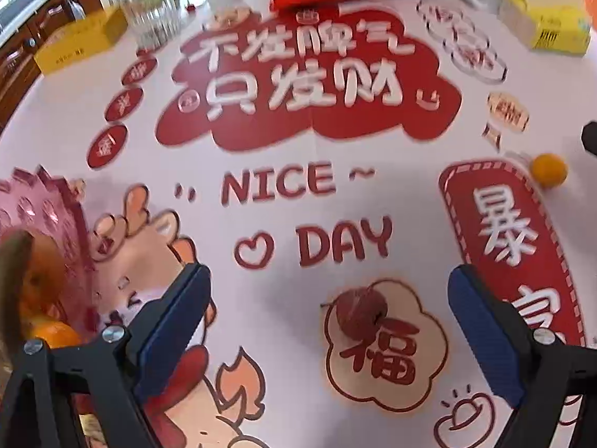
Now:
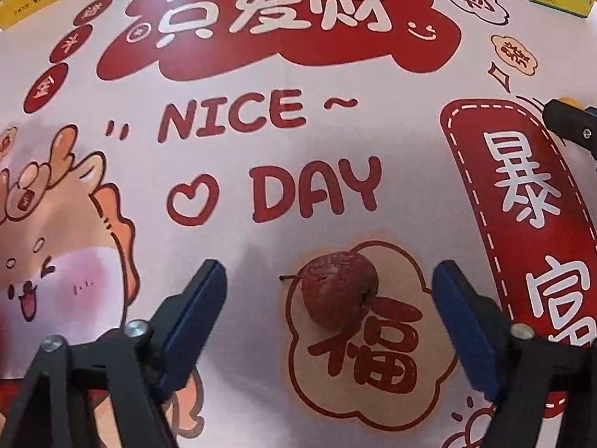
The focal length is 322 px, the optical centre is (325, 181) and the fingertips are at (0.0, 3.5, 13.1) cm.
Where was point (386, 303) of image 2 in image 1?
[394, 321]
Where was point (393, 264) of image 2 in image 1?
[398, 295]
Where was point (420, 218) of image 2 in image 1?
[420, 261]
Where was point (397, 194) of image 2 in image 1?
[403, 244]
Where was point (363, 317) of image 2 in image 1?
[377, 331]
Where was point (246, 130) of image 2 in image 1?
[291, 197]
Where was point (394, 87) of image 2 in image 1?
[403, 156]
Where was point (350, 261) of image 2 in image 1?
[368, 293]
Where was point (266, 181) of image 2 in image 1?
[308, 237]
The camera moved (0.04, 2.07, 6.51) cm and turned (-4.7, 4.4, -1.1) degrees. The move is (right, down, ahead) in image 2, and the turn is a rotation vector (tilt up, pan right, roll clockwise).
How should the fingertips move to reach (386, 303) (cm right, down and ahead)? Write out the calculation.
Same point in image 1: (394, 321)
Lens distortion: too large to triangulate
Depth by eye: about 13.8 cm
Right of the camera: about 2.8 cm
Down from the camera: about 5.6 cm
Offset = (right, down, depth) - fingertips = (2.8, 5.6, 13.8) - (0.0, 3.5, 13.1) = (2.8, 2.1, 0.7) cm
If I closed now, would that point be between the fingertips? no
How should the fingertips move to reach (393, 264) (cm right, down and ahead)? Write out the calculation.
Same point in image 1: (398, 295)
Lens distortion: too large to triangulate
Depth by eye: about 14.7 cm
Right of the camera = (x - centre x) * depth / focal length = (393 - 325) * 14.7 / 322 = 3.1 cm
Down from the camera = (y - centre y) * depth / focal length = (264 - 181) * 14.7 / 322 = 3.8 cm
Offset = (right, down, depth) - fingertips = (3.1, 3.8, 14.7) - (0.0, 3.5, 13.1) = (3.1, 0.3, 1.6) cm
If I closed now, would that point be between the fingertips? maybe
